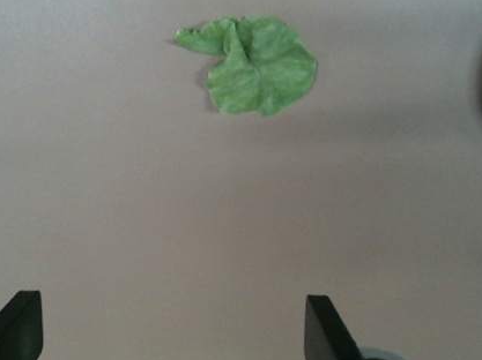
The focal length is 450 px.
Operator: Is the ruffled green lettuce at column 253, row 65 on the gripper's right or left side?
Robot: right
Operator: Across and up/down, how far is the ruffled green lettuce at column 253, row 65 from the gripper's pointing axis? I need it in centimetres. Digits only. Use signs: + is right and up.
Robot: [6.3, 12.1]
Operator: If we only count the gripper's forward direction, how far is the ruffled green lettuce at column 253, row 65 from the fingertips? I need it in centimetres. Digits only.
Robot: 31.2
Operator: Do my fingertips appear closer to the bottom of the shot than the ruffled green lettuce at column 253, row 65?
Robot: yes
